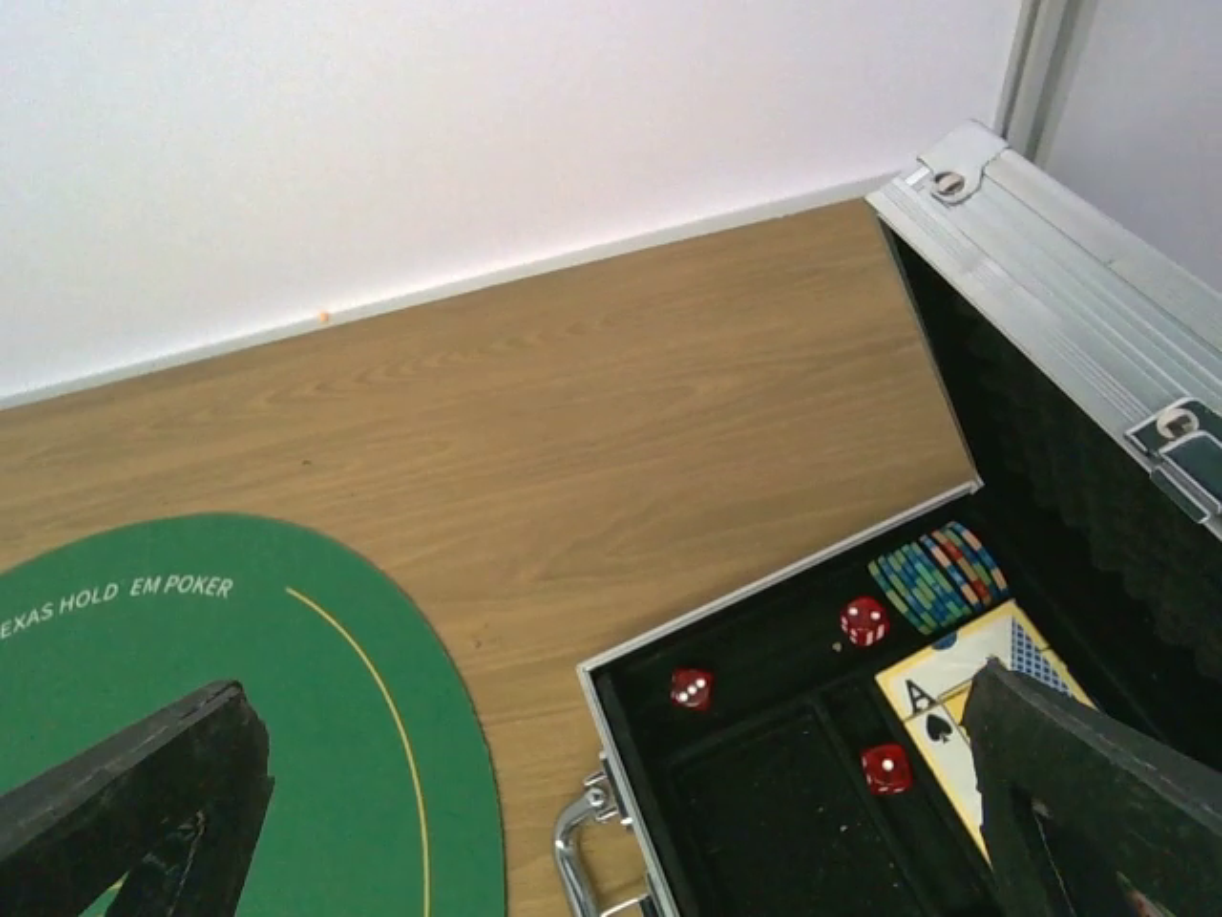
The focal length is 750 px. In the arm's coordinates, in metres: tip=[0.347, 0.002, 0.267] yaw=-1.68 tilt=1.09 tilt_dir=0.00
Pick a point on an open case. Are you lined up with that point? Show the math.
Open case: at (611, 812)
Going straight down, the gripper lands at: (746, 904)
Error right in the image ≈ -0.050 m
Error up in the image ≈ 0.032 m
Image right, in the arm's axes = (cos(yaw), sin(yaw)) = (cos(-1.68), sin(-1.68)) = (-0.109, -0.994)
Image up, in the arm's axes = (-sin(yaw), cos(yaw)) = (0.994, -0.109)
Move = error right × image right + error up × image up = -0.050 × (-0.109, -0.994) + 0.032 × (0.994, -0.109) = (0.037, 0.046) m
New position = tip + move = (0.347, 0.002) + (0.037, 0.046) = (0.384, 0.048) m
Length of the move = √(0.037² + 0.046²) = 0.059 m
Lined up (within 0.02 m)? 0.059 ≥ 0.02, so no
